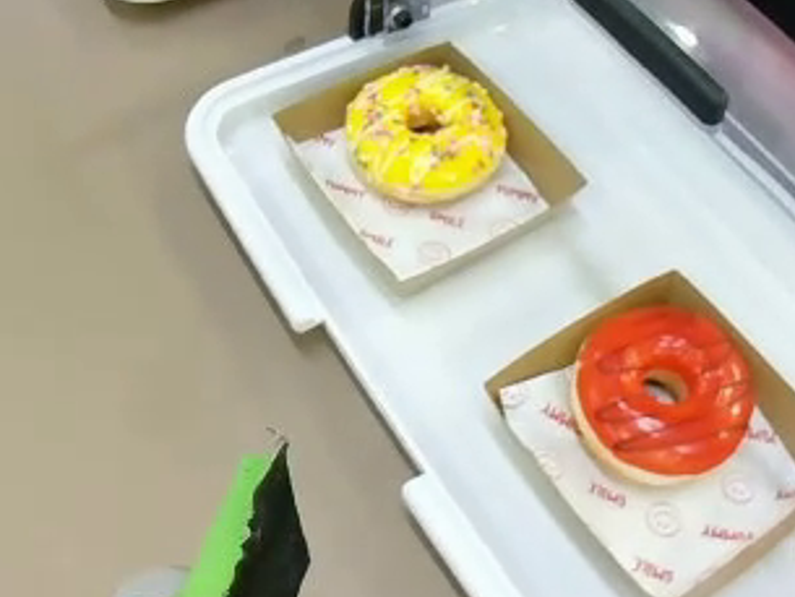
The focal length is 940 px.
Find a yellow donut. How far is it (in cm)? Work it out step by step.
Position in the image: (426, 129)
Edge pixels: (347, 134), (504, 134)
Size in the image = 504 − 347 = 157 px
True size ≈ 9.1 cm
Distance = focal length × true size ÷ size in the image = 940 × 9.1 ÷ 157 = 54.5 cm
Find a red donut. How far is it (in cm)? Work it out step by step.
Position in the image: (665, 389)
Edge pixels: (574, 415), (749, 372)
Size in the image = √((749 − 574)² + (415 − 372)²) = 180 px
True size ≈ 9.2 cm
Distance = focal length × true size ÷ size in the image = 940 × 9.2 ÷ 180 = 48.0 cm
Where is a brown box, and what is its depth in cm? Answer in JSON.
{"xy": [316, 116], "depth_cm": 55.9}
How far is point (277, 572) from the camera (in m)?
0.12
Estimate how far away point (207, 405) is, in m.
0.46
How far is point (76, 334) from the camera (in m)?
0.47
